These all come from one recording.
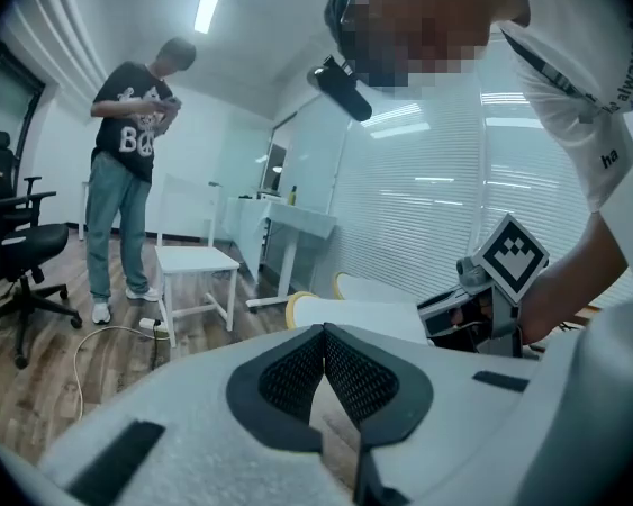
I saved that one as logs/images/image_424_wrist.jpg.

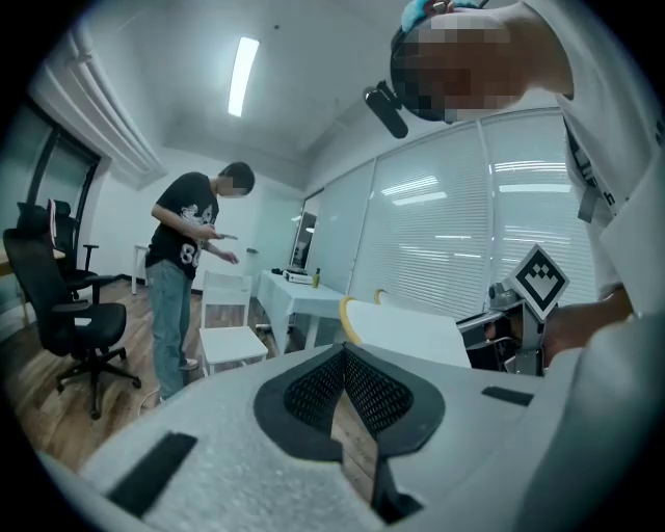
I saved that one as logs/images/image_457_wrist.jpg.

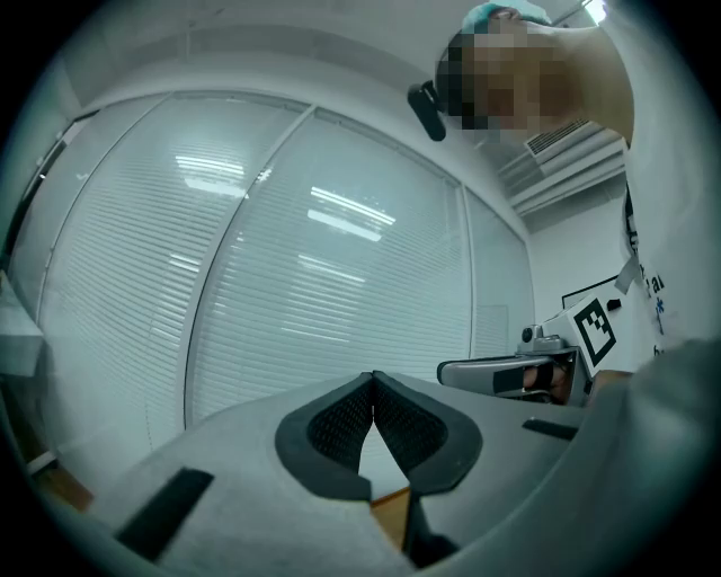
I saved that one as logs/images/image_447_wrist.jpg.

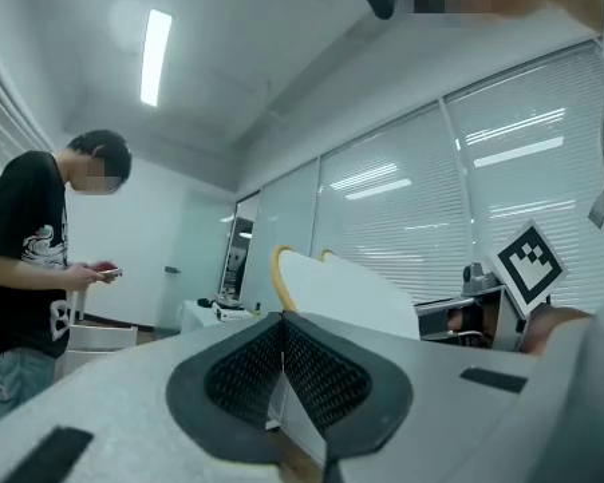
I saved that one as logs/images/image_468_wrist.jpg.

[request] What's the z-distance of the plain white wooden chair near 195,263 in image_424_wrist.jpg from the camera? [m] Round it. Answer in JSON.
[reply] {"value_m": 0.7}
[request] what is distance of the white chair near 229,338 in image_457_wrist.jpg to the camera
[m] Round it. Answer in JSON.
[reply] {"value_m": 0.9}
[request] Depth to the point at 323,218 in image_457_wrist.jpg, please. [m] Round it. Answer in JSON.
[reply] {"value_m": 2.2}
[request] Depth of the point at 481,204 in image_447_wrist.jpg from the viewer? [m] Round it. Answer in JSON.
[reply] {"value_m": 1.1}
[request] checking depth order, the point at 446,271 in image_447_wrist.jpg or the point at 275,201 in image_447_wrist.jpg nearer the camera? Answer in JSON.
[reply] {"value": "point at 275,201 in image_447_wrist.jpg"}
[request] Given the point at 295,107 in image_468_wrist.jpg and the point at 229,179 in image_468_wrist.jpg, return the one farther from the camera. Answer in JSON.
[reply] {"value": "point at 229,179 in image_468_wrist.jpg"}
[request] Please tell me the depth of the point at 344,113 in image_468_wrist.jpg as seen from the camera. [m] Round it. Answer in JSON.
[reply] {"value_m": 1.6}
